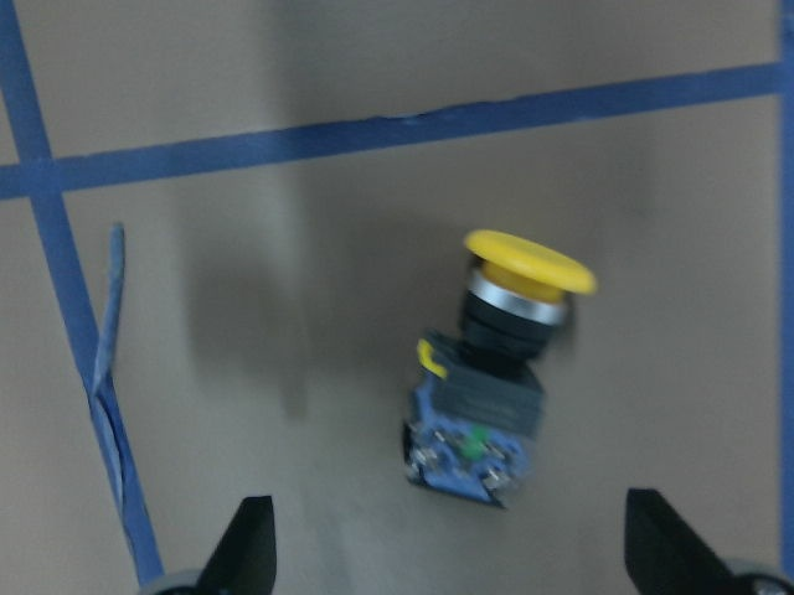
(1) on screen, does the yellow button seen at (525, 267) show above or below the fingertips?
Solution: The yellow button seen at (525, 267) appears above the fingertips in the image.
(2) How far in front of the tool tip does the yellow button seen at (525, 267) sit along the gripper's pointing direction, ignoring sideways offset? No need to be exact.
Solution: That'd be 1 cm.
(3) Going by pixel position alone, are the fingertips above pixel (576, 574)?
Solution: Yes.
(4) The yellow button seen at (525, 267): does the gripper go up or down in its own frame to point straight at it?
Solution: The gripper should go up.
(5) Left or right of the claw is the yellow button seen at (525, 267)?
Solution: Looks like right.
